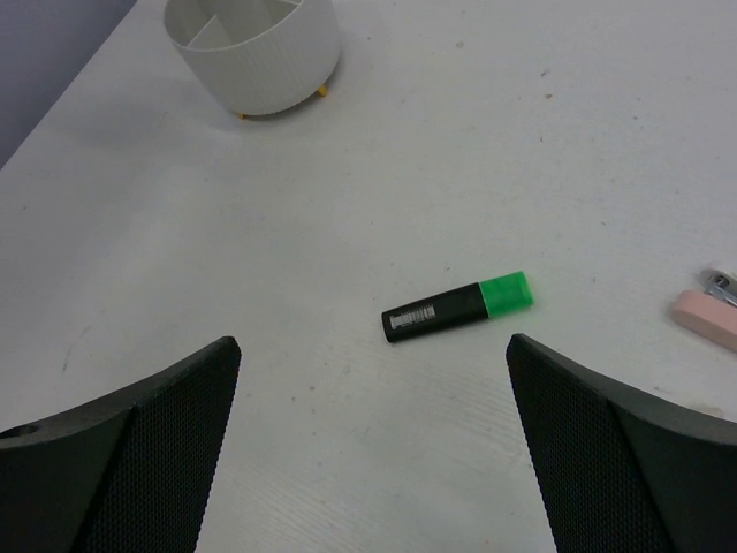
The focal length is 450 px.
1. Which side of the pink eraser at [697, 311] is the inner side, facing the green highlighter at [492, 298], in the image, right or left?
left
2. Suppose the pink eraser at [697, 311] were carried across to the other side of the gripper. Would the gripper then be to the right of it, as the camera sees it?
yes
